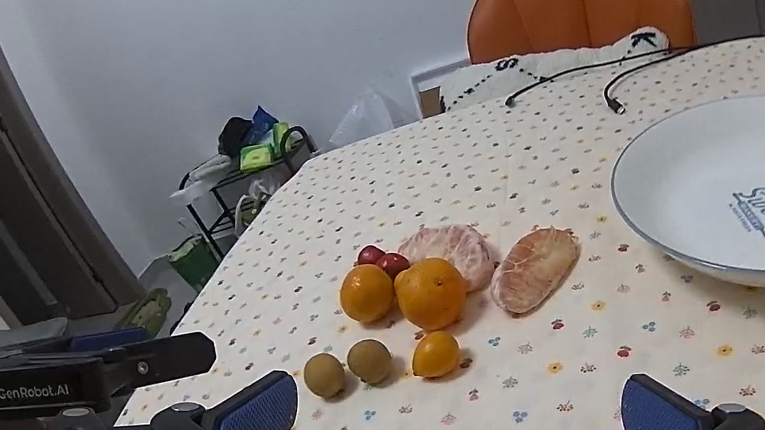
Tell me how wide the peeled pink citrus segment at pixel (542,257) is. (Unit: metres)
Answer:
0.037
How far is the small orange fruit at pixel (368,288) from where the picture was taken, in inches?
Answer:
12.9
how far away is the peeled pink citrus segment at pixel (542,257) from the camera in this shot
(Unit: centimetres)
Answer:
31.1
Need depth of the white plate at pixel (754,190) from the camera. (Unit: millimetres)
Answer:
297
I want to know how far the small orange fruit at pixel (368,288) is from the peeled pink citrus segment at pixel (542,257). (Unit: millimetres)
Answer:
113
